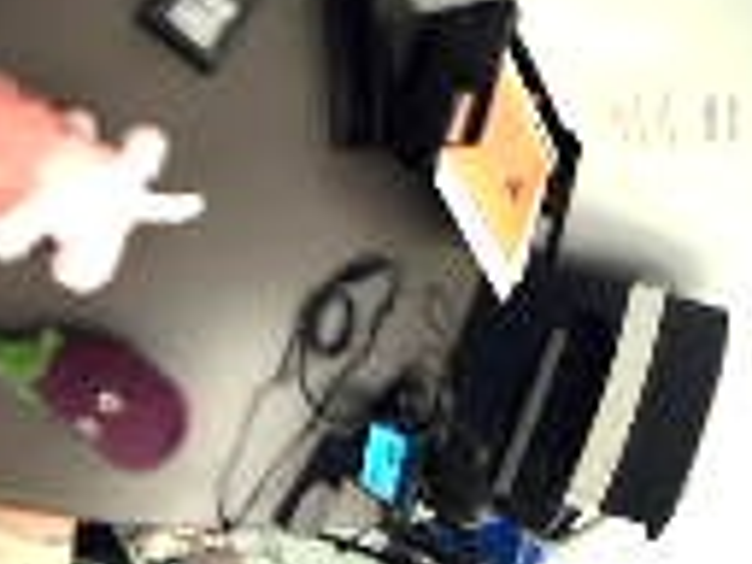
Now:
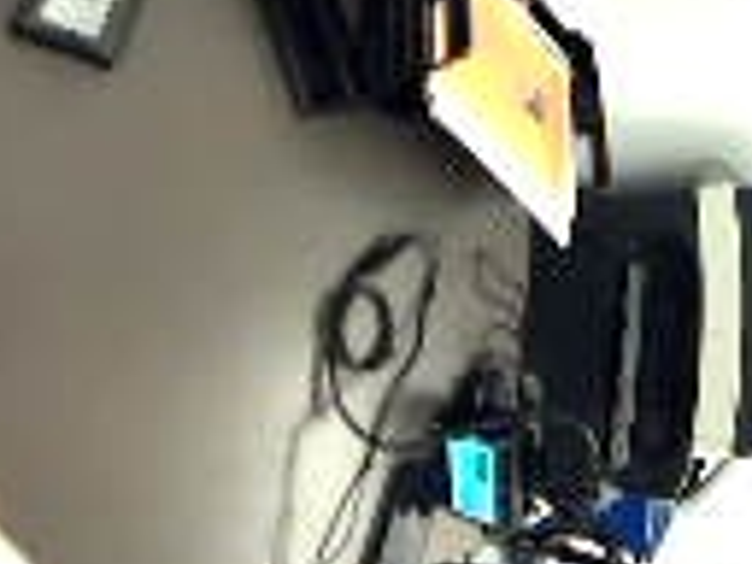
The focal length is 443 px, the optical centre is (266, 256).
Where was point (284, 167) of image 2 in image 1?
[310, 184]
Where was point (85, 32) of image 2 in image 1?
[196, 38]
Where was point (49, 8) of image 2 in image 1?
[175, 11]
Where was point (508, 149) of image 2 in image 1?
[481, 218]
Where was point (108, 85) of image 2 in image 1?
[199, 84]
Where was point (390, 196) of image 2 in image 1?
[381, 227]
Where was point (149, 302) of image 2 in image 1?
[188, 264]
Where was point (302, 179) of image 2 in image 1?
[320, 196]
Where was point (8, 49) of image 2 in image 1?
[131, 33]
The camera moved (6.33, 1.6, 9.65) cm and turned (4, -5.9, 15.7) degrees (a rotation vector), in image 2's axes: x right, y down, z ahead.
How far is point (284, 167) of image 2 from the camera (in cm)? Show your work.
In image 1: (310, 184)
Lens distortion: small
With the camera's turn undone = (310, 184) rotated by (-4, 5.9, -15.7) degrees = (338, 199)
Parallax in x = 338 - 284 = 54 px
Pixels from centre = 338 - 266 = 72 px
Depth = (focal length * move right - pixels from centre * move ahead) / parallax = (443 * 6.33 - 72 * 9.65) / 54 = (2804.19 - 694.8) / 54 = 2109.39 / 54 = 39.1 cm
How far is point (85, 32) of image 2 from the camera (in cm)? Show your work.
In image 1: (196, 38)
Lens distortion: too large to triangulate
Depth ~ 28.0 cm
